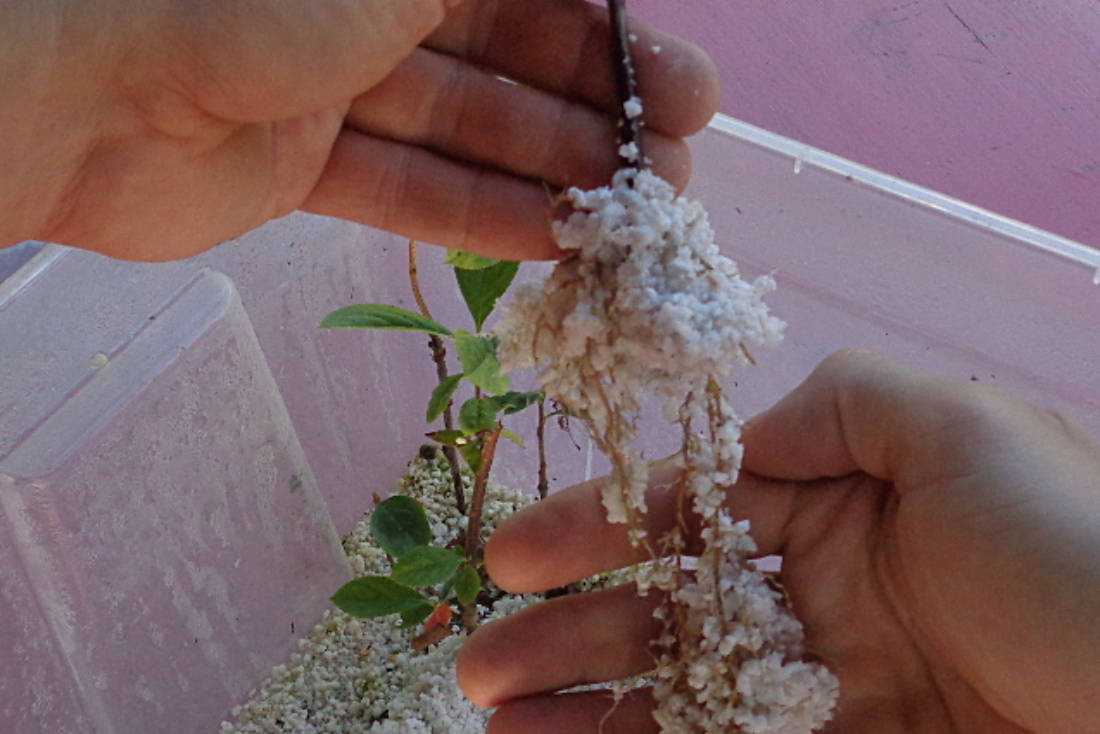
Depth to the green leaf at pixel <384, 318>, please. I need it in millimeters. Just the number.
549

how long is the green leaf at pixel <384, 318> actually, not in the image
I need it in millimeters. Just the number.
38

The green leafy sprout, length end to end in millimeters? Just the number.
127

